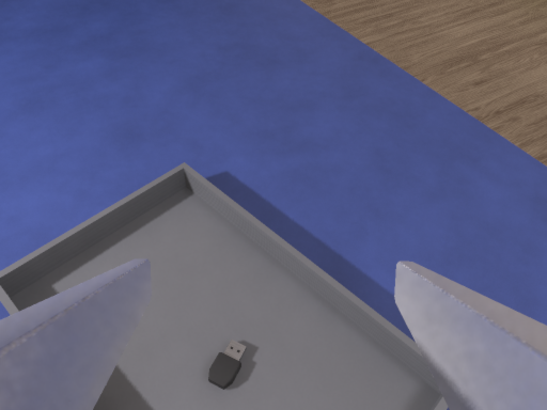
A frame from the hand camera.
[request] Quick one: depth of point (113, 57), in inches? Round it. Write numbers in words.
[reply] Twenty-two inches
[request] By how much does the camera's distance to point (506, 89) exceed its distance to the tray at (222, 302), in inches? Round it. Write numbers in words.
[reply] Seventy inches
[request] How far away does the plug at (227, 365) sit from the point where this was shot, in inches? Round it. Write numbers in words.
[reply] Twelve inches
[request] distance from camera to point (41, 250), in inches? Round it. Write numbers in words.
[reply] Thirteen inches
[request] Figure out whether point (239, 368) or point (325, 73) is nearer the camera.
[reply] Point (239, 368)
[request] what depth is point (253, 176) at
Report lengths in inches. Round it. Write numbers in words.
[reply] Seventeen inches
